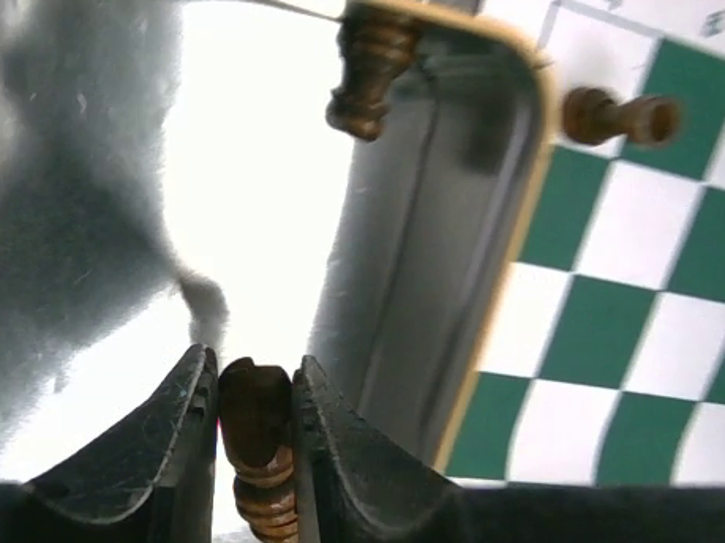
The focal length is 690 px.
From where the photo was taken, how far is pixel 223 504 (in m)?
0.203

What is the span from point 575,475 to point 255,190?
159 mm

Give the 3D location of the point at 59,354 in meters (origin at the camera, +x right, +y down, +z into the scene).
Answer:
(-0.082, 0.022, 0.174)

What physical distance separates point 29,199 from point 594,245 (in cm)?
17.0

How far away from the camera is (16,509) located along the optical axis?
3.7 centimetres

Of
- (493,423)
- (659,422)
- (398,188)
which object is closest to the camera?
(398,188)

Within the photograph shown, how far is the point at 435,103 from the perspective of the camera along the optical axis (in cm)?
19.2

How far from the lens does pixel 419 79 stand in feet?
0.622

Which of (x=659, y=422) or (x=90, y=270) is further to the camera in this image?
(x=659, y=422)

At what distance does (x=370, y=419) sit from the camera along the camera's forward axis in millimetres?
202

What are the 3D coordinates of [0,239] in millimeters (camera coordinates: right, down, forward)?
(-91, -8, 161)

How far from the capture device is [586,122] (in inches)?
8.12

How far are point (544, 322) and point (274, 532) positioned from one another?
11.8 centimetres

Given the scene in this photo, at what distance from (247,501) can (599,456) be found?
0.507ft

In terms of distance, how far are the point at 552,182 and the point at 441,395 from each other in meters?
0.085

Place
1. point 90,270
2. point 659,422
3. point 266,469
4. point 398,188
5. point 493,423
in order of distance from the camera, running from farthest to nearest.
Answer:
point 659,422 → point 493,423 → point 398,188 → point 90,270 → point 266,469

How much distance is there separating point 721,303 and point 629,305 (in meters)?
0.039

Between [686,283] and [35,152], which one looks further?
[686,283]

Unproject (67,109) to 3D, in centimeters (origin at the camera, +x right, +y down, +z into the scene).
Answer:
(-7.2, -4.0, 15.8)

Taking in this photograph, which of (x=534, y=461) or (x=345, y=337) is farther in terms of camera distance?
(x=534, y=461)

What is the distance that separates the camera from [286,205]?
186 millimetres

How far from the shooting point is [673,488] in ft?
0.120

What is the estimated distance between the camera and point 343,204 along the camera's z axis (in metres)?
0.192
